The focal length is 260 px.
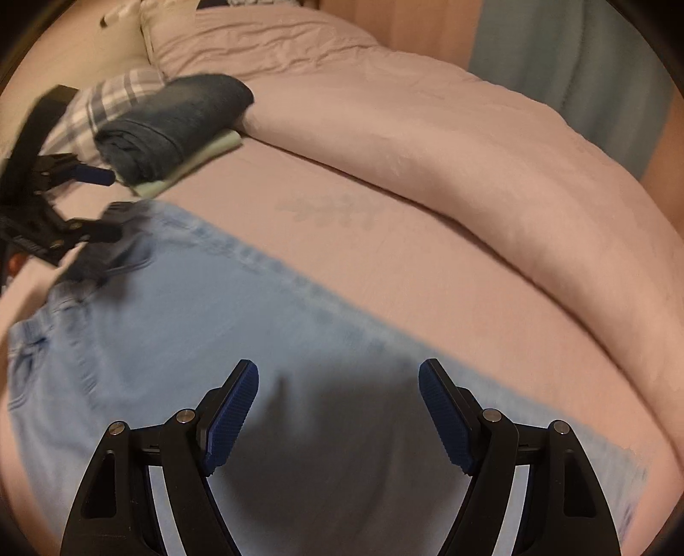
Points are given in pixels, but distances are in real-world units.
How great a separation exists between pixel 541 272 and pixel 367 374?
175 mm

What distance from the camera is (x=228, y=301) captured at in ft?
0.515

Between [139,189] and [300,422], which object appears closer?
[300,422]

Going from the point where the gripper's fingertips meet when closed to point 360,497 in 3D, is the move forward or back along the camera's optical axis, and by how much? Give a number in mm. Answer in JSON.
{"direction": "back", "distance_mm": 21}

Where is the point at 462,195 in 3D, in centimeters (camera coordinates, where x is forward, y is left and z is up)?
(20.2, -10.3, 8.0)

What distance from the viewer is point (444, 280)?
197 millimetres

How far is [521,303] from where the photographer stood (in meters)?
0.187

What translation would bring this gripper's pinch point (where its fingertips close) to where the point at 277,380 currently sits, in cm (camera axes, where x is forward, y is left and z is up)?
(0.8, 3.6, -1.3)

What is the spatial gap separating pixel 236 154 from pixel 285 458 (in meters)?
0.340

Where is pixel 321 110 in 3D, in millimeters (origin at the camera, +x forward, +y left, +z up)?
(255, 23, 205)

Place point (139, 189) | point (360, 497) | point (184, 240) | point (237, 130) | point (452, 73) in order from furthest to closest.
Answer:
point (452, 73) → point (237, 130) → point (139, 189) → point (184, 240) → point (360, 497)

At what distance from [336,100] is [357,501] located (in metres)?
0.366

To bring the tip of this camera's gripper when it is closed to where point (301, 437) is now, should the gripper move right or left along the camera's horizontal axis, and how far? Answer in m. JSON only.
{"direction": "left", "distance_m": 0.022}

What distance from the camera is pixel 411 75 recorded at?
0.454 metres

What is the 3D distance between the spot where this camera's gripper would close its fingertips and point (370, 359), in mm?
26

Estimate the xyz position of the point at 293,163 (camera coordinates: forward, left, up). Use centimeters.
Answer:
(28.9, 5.7, 15.0)

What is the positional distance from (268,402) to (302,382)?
0.073 ft

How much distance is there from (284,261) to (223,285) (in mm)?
56

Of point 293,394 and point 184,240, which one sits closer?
point 293,394

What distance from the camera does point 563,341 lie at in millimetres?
165

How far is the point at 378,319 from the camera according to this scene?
6.70 inches

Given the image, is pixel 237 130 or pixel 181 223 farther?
pixel 237 130

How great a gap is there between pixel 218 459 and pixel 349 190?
0.253 m

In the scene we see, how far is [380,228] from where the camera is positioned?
0.228 meters

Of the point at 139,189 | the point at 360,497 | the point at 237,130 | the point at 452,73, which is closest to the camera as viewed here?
the point at 360,497

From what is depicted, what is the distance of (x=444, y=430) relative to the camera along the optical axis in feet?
0.263

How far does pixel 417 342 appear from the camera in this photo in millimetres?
165
